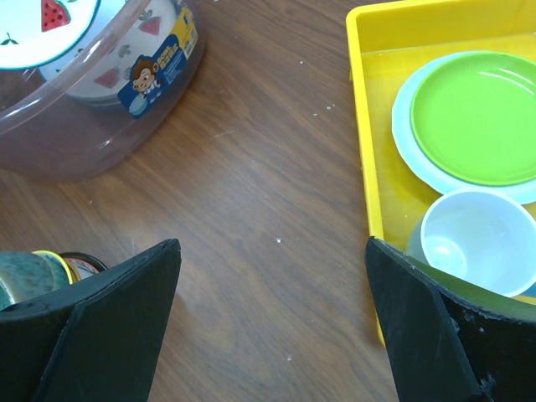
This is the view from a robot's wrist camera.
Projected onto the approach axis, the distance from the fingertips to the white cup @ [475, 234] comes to 8.6 centimetres.
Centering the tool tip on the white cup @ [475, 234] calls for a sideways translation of 18.2 centimetres to the right.
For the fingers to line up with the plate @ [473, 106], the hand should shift 21.1 centimetres to the right.
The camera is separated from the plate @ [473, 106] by 34.3 centimetres.
